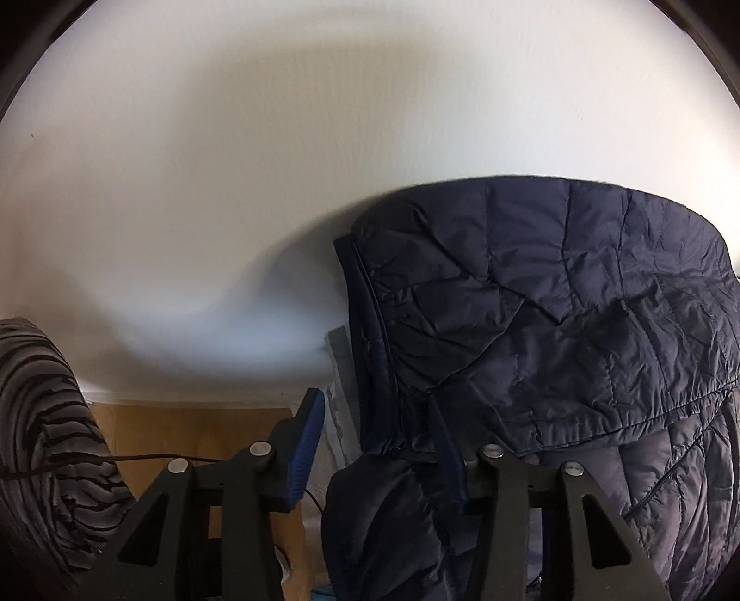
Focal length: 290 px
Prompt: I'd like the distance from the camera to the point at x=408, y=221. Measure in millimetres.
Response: 148 mm

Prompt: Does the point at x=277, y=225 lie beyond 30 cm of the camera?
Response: no

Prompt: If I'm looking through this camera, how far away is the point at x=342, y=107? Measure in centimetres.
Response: 10.1 cm

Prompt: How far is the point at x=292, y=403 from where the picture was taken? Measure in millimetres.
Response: 430 mm

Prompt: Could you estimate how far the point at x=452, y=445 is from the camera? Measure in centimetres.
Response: 8.2 cm

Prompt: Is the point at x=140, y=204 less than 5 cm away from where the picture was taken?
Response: no

